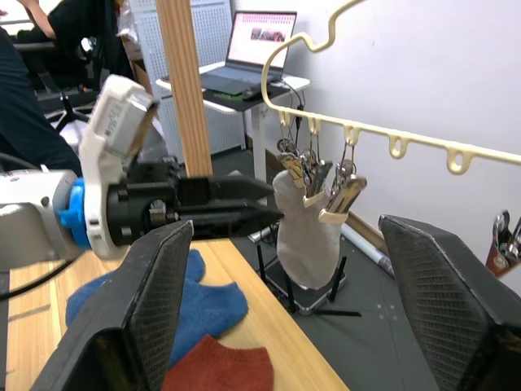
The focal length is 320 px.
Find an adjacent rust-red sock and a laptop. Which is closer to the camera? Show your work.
Adjacent rust-red sock: at (214, 366), depth ≈ 33.6 cm
Laptop: at (259, 32), depth ≈ 131.5 cm
Comparison: 33.6 < 131.5
Answer: adjacent rust-red sock
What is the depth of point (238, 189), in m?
0.237
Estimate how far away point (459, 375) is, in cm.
6.7
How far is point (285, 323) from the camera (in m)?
0.388
